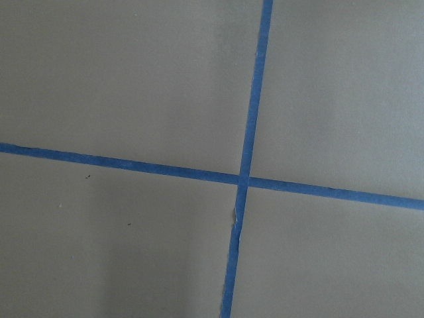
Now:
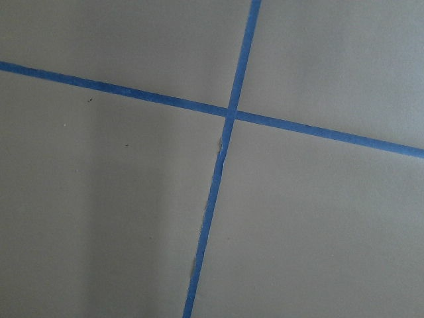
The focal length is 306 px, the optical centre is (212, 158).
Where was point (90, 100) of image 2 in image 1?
[88, 176]
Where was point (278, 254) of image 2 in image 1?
out of view
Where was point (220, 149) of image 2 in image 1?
[234, 221]
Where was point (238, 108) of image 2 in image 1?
[250, 175]
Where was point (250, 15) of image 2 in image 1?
[254, 78]
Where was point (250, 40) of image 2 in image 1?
[257, 103]
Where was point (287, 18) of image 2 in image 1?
[294, 78]
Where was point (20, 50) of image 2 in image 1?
[14, 129]
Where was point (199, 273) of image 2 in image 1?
out of view
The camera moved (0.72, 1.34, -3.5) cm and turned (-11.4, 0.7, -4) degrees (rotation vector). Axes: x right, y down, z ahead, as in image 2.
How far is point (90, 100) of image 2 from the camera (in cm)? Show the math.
Match in image 1: (88, 176)
Lens distortion: small
Corrected for the turn = (88, 176) rotated by (11.4, -0.7, 4) degrees = (83, 106)
Parallax in x = 83 - 90 = -7 px, too small to triangulate
Depth ≈ 34.7 cm
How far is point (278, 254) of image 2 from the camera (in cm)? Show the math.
Match in image 1: out of view, so can't triangulate
Depth ≈ 37.1 cm
